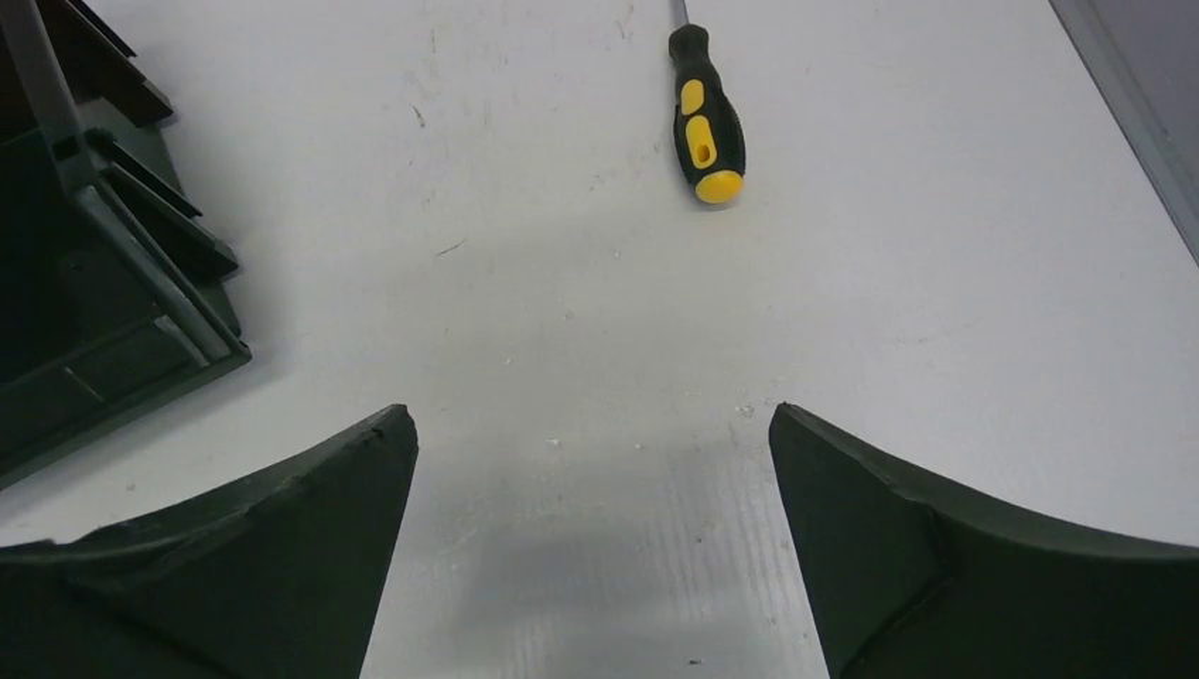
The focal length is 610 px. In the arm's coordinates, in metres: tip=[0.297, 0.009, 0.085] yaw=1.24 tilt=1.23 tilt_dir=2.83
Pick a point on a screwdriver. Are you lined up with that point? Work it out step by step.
Screwdriver: at (710, 140)
Spot straight below the gripper: (607, 464)
Error right in the image ~ 0.041 m
Error up in the image ~ 0.115 m
Image right, in the arm's axes = (cos(yaw), sin(yaw)) = (cos(1.24), sin(1.24)) = (0.325, 0.946)
Image up, in the arm's axes = (-sin(yaw), cos(yaw)) = (-0.946, 0.325)
Move = error right * image right + error up * image up = 0.041 * (0.325, 0.946) + 0.115 * (-0.946, 0.325) = (-0.095, 0.076) m
Target = tip + move = (0.297, 0.009) + (-0.095, 0.076) = (0.202, 0.085) m
Length of the move = sqrt((-0.095)**2 + 0.076**2) = 0.122 m
Lined up (within 0.02 m)? 0.122 >= 0.02, so no
